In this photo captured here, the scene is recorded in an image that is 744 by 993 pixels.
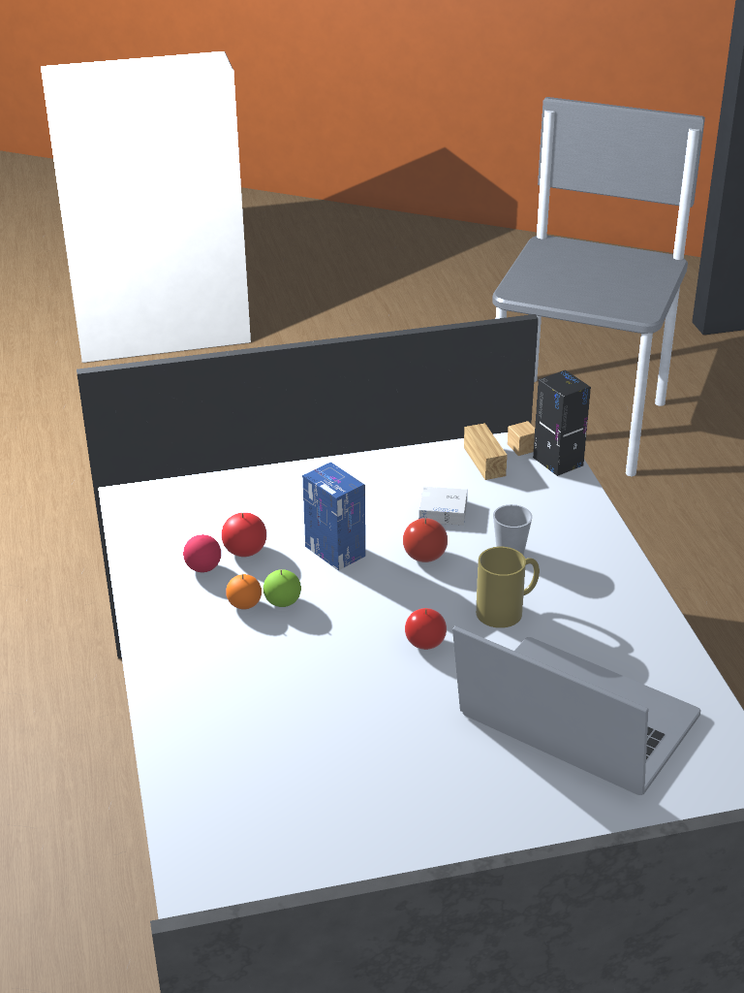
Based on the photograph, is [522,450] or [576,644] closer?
[576,644]

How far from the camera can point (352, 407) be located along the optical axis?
306.5 centimetres

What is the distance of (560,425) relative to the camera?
2735 millimetres

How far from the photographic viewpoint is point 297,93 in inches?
203.19

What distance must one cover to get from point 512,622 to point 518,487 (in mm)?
407

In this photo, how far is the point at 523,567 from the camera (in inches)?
94.05

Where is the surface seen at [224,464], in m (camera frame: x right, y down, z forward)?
(-0.312, -0.067, 3.072)

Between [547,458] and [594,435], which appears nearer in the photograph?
[547,458]

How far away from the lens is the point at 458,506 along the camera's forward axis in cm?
267.4

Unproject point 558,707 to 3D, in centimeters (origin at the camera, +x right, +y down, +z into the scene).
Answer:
(27.0, 30.5, 210.2)

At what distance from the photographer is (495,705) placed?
7.202 ft

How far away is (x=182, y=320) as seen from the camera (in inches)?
172.78

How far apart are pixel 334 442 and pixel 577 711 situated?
46.04 inches

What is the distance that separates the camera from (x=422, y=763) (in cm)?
218.3

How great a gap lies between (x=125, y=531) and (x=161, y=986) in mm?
1037

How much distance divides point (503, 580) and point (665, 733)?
36.1 cm

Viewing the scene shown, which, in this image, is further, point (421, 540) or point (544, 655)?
point (421, 540)
